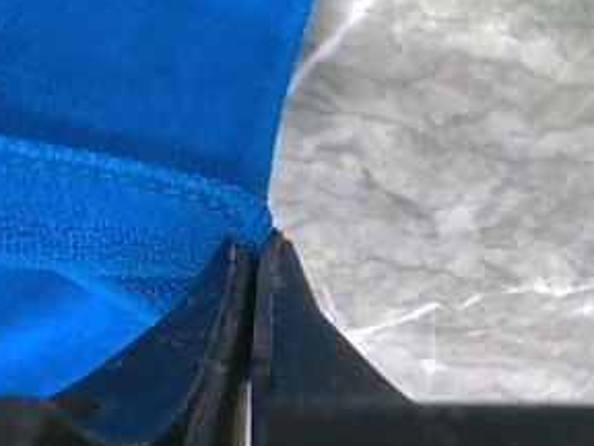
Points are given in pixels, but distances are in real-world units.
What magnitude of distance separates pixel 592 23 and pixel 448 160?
0.061 meters

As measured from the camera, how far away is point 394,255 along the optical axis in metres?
0.258

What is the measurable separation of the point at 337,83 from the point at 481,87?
45 mm

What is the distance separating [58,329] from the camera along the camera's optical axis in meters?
0.228

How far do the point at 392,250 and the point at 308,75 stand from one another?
0.063 meters

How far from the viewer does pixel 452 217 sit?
25.8 cm

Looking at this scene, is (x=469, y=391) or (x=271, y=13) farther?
(x=469, y=391)

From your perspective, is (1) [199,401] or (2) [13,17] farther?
(2) [13,17]

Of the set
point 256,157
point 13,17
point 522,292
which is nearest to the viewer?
point 13,17

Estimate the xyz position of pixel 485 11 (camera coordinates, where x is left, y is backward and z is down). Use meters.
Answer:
(-0.056, -0.238, -0.063)

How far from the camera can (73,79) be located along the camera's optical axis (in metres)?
0.207

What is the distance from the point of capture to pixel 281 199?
245 mm

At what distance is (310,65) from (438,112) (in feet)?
0.140

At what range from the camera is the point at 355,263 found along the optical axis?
0.842 feet

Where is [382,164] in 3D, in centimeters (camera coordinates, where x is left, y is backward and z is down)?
(-2.6, -24.8, -1.8)

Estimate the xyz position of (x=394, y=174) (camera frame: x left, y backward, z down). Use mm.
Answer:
(-30, -250, -15)

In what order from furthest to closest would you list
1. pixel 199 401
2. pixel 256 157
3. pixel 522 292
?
1. pixel 522 292
2. pixel 256 157
3. pixel 199 401

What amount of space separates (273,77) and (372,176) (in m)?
0.048

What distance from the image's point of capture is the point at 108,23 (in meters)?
0.207

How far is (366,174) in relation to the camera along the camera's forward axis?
0.813 ft

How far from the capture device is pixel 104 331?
22.9 cm

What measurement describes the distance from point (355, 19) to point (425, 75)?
1.09 inches
